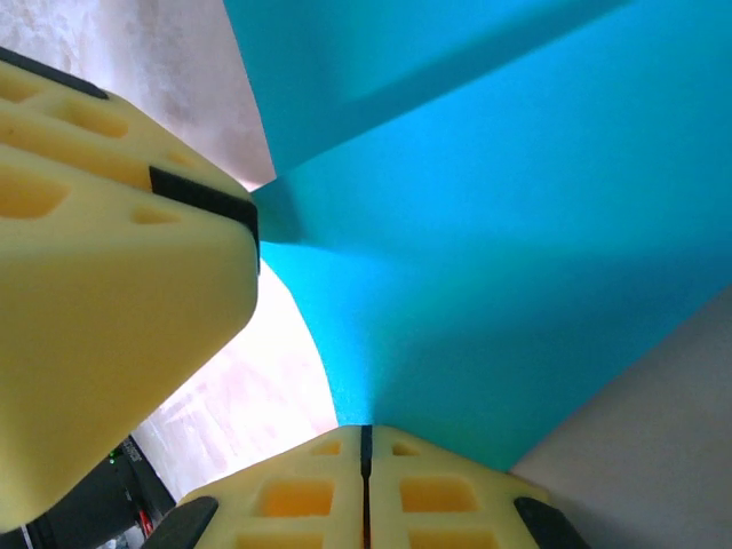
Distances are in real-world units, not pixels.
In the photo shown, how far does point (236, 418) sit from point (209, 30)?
0.395ft

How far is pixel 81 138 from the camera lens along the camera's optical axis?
0.202ft

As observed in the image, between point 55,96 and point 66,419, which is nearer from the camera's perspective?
point 66,419

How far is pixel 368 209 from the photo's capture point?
0.075m

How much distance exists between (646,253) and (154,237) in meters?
0.053

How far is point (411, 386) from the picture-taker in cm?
8.1

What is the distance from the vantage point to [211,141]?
11.2cm

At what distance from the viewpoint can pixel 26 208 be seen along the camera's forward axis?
0.167 ft

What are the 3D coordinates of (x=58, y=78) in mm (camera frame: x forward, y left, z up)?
(76, 52, 34)

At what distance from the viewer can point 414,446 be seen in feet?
0.261

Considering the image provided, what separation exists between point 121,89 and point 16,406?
14.0 cm

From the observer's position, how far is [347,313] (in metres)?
0.089

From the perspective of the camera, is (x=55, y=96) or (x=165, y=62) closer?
(x=55, y=96)

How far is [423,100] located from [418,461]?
0.056m

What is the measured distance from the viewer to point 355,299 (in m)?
0.085

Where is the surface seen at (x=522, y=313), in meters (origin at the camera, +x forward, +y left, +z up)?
(0.060, -0.021, -0.005)

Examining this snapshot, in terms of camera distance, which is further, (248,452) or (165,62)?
(248,452)

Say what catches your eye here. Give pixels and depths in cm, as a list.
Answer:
- sheet (492, 253): 6.1 cm
